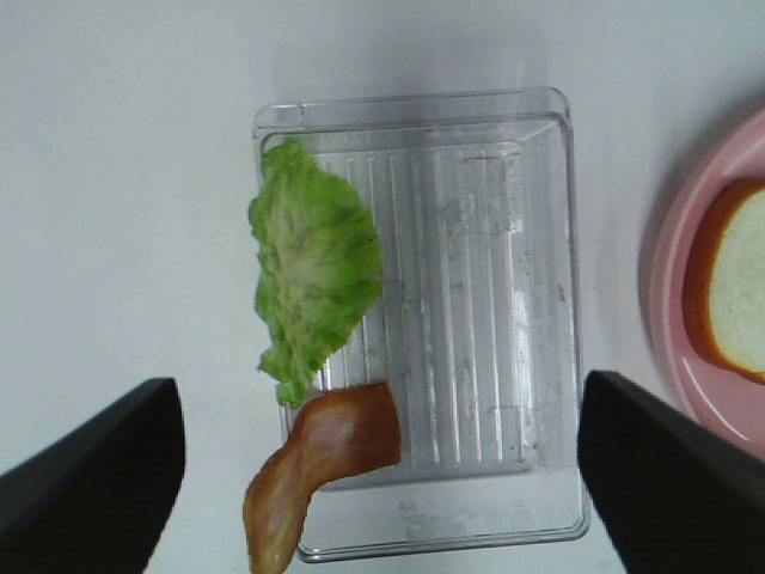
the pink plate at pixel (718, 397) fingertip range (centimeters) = 26.2
